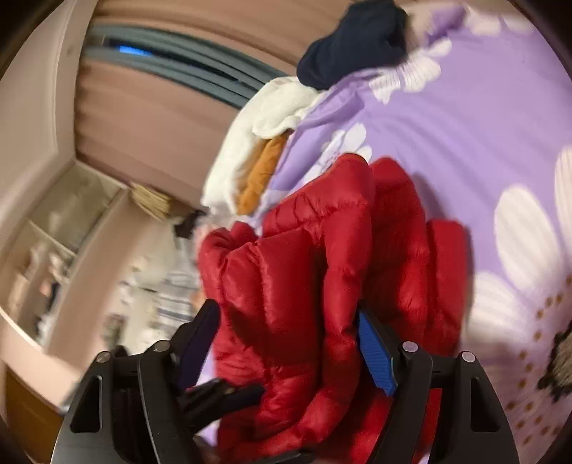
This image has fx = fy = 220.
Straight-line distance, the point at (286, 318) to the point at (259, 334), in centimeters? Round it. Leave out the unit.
2

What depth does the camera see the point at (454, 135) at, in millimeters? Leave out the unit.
164

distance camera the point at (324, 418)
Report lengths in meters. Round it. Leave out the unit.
0.09

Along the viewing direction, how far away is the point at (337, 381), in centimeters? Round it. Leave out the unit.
10

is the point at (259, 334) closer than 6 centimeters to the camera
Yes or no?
No

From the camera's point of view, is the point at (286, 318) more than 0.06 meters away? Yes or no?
Yes

